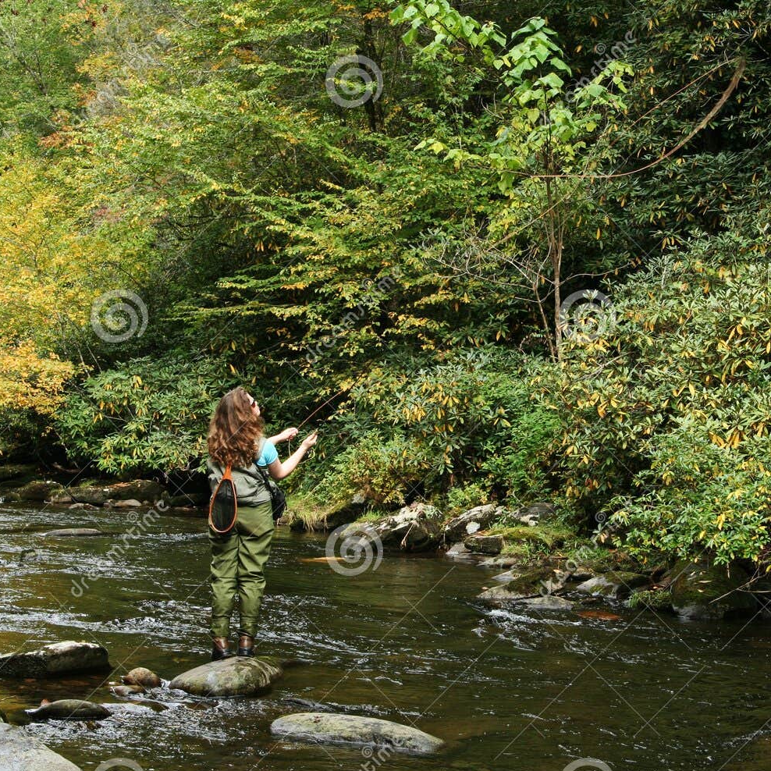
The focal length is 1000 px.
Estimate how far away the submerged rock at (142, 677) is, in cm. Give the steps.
Edges: (122, 677), (162, 683)
Physical span: about 26.0 cm
Apparent span = sqrt((162 - 122)^2 + (683 - 677)^2) = 40 px
Distance from the camera = focal length * physical span / apparent span = 1000 * 26.0 / 40 = 650.0 cm
